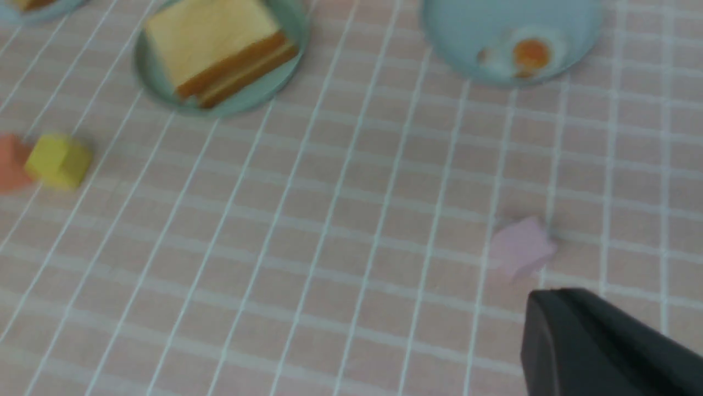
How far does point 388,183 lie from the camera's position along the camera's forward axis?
46.7cm

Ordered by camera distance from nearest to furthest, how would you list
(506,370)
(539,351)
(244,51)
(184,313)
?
1. (539,351)
2. (506,370)
3. (184,313)
4. (244,51)

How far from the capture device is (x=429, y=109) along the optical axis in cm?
50.2

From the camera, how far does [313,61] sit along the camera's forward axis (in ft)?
1.774

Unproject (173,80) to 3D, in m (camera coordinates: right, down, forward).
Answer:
(-0.183, -0.122, 0.483)

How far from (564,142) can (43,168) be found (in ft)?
1.599

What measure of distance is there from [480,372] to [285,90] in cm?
33.5

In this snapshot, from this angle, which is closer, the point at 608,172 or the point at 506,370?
the point at 506,370

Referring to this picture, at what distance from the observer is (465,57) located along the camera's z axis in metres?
0.525

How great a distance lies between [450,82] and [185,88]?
0.265 metres

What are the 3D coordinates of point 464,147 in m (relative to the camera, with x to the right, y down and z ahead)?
(0.099, -0.057, 0.480)

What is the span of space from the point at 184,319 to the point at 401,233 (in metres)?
0.198

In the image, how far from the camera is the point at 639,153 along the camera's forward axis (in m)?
0.463

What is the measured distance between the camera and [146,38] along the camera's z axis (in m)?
0.552

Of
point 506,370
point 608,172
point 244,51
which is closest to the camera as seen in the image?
point 506,370

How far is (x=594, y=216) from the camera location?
1.438 feet

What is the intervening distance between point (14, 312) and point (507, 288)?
16.66 inches

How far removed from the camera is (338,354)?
0.398 metres

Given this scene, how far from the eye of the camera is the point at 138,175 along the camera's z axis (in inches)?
19.29

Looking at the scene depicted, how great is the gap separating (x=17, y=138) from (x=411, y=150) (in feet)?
1.248

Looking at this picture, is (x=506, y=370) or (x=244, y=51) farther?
(x=244, y=51)

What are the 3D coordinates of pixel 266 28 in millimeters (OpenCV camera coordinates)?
(-95, -176, 496)

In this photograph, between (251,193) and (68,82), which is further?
(68,82)
